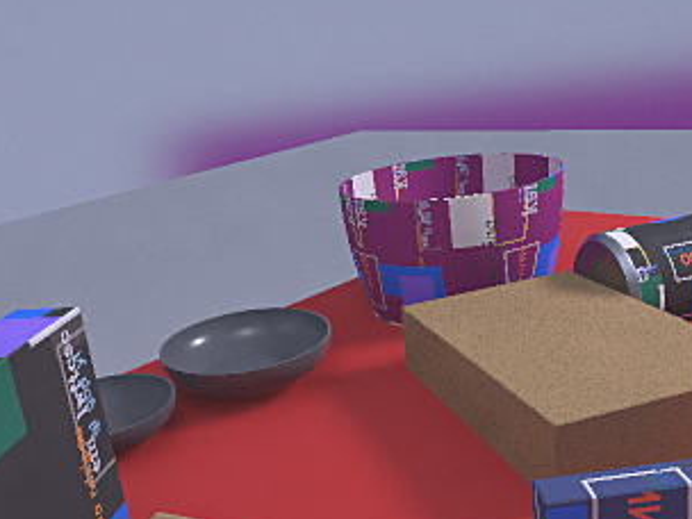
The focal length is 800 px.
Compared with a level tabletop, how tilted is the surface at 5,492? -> 90°
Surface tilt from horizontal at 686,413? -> 90°
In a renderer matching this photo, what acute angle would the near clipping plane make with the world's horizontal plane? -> 74°
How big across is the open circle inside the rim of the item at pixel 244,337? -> 0.11 metres
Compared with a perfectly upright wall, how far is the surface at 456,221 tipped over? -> 3°
